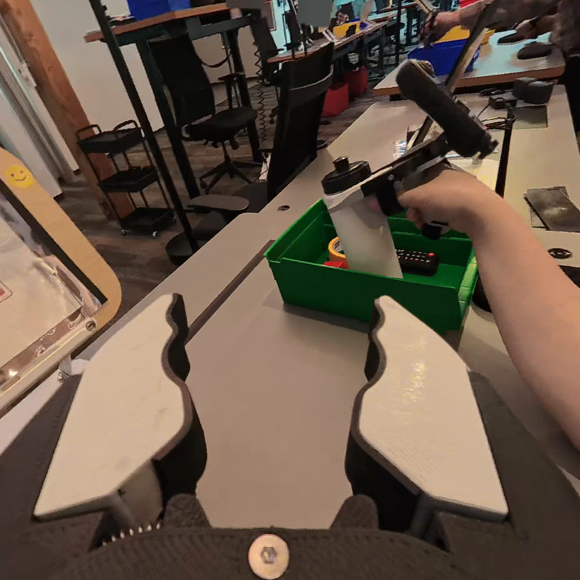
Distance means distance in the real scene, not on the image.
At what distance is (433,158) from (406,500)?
406 millimetres

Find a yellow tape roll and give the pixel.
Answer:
(336, 249)

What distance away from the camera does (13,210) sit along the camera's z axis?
37.2 centimetres

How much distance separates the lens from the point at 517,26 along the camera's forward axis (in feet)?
6.395

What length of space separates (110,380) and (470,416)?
0.085m

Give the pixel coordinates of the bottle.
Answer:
(363,238)

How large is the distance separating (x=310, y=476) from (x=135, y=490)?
1.129ft

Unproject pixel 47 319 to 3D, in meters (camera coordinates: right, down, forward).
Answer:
(-0.277, 0.036, 0.377)

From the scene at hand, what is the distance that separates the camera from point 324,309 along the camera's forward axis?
22.17 inches

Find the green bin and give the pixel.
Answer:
(366, 299)

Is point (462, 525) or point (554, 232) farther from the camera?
point (554, 232)

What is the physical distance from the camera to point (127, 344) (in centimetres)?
9.5

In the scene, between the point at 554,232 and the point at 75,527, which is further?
the point at 554,232

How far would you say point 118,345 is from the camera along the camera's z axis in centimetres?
9.4

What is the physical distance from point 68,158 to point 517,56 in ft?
15.033

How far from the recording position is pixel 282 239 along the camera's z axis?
0.579 m

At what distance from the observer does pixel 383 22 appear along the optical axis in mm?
5032

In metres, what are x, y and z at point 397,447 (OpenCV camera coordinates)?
(0.022, 0.033, 0.068)

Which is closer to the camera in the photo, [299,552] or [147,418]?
[299,552]

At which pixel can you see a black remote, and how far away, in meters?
(416, 262), 0.596 meters

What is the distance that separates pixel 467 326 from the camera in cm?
49.8
